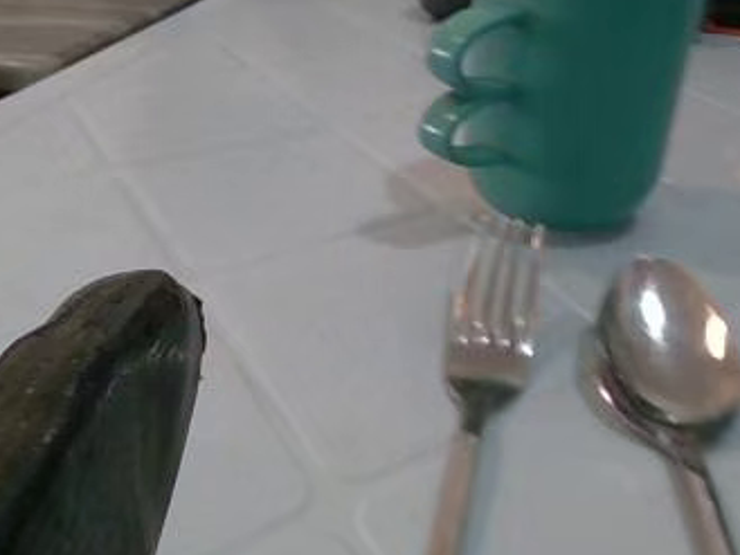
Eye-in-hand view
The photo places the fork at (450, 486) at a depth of 8.3 inches.
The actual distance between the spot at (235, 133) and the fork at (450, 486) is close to 9.7 inches.
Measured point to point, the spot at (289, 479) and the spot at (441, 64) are 5.7 inches apart.
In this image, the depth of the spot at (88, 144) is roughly 15.6 inches.
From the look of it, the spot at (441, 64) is 11.4 inches from the camera.
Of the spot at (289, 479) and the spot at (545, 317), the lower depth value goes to the spot at (289, 479).
